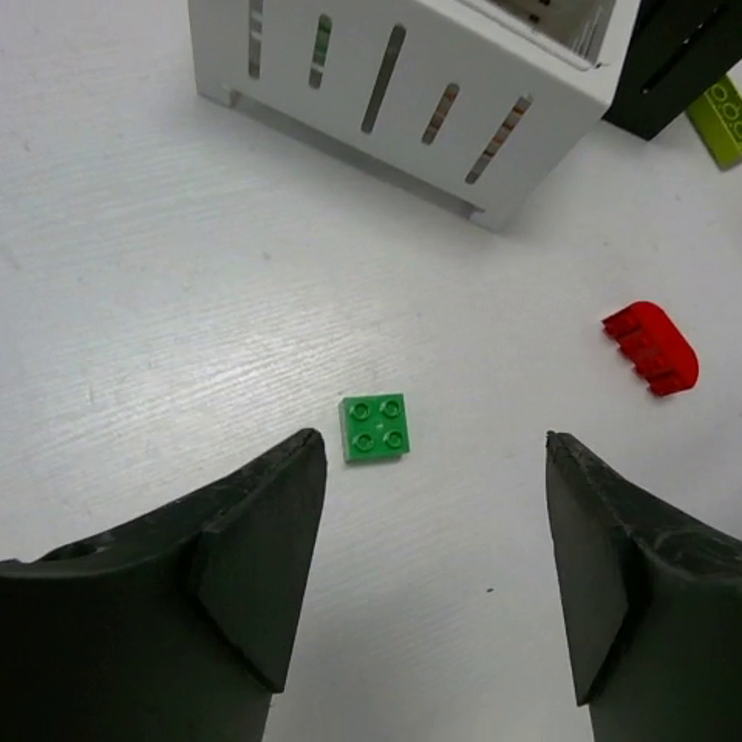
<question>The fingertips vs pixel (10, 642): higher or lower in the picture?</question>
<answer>higher</answer>
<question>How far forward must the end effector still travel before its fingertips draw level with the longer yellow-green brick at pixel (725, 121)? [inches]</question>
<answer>14in</answer>
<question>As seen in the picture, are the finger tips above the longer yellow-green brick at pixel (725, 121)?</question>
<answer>no</answer>
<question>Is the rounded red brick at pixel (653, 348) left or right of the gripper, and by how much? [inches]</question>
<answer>5in right</answer>
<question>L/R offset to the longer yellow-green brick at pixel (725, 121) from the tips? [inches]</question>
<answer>8in right</answer>
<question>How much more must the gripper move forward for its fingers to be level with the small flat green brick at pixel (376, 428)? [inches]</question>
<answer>4in</answer>
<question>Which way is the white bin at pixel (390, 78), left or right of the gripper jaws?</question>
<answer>left</answer>
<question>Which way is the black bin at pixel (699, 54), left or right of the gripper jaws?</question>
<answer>right</answer>
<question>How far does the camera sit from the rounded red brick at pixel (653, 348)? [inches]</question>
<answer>15in</answer>
